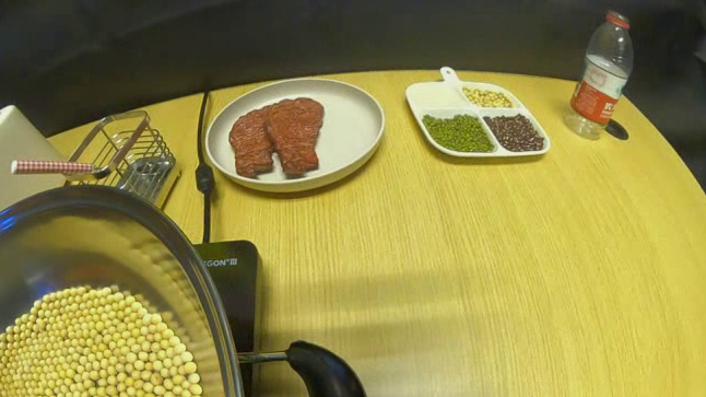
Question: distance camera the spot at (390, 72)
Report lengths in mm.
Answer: 529

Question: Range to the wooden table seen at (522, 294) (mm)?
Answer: 276

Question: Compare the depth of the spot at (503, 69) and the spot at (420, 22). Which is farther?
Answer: spot at (503, 69)

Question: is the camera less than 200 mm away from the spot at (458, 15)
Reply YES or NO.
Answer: NO

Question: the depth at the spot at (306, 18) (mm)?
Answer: 437

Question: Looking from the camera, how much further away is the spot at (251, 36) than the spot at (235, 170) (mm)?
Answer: 81

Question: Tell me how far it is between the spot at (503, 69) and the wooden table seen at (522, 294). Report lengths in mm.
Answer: 434

